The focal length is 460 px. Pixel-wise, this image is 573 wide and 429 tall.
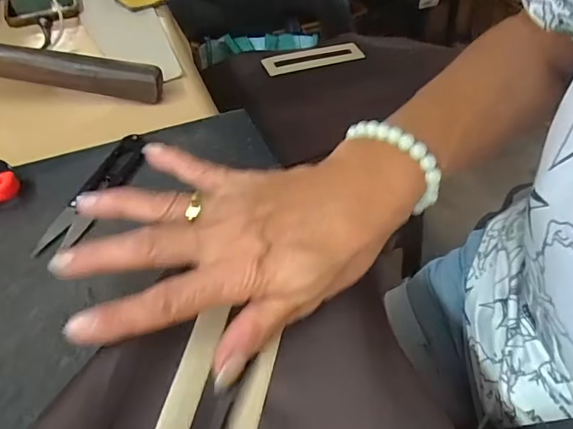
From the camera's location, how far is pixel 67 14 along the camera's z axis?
0.52 meters

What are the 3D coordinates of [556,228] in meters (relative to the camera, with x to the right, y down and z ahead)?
(0.124, 0.006, 0.206)

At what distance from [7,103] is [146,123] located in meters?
0.13

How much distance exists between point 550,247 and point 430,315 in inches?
7.39

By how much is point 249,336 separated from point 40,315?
0.355 feet

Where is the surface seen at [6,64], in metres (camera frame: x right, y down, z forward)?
(-0.223, -0.120, 0.366)

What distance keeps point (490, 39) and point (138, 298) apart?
10.16 inches

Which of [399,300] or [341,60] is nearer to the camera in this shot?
[399,300]

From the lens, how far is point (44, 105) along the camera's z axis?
399 mm

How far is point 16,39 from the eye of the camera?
49.5 cm

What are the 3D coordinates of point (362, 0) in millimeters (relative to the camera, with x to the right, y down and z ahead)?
(270, -762, 1574)

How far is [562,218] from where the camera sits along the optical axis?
20.2cm

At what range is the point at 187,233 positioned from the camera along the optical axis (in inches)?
8.66

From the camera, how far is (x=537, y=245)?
0.22 meters

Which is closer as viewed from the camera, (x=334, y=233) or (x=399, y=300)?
(x=334, y=233)

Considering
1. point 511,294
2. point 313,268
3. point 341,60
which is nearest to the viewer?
point 313,268

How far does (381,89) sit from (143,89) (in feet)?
1.21

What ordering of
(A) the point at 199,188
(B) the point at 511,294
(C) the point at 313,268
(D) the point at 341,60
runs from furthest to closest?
(D) the point at 341,60 → (B) the point at 511,294 → (A) the point at 199,188 → (C) the point at 313,268

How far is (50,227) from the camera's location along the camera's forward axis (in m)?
0.27

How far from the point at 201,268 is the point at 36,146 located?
264mm

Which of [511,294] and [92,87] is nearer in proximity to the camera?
[511,294]

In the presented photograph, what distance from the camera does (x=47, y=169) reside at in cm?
30.9

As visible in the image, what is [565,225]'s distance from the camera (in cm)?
20.1
